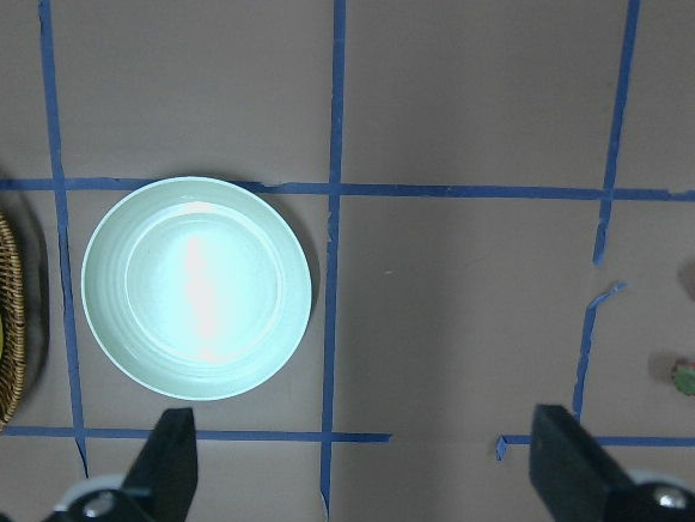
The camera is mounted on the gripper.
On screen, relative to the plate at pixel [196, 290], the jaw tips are lower.
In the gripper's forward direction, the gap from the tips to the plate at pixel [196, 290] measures 33.6 cm.
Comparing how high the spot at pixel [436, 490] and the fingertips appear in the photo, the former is lower.
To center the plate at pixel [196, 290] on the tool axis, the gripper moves 13.1 cm to the left and 3.6 cm down.
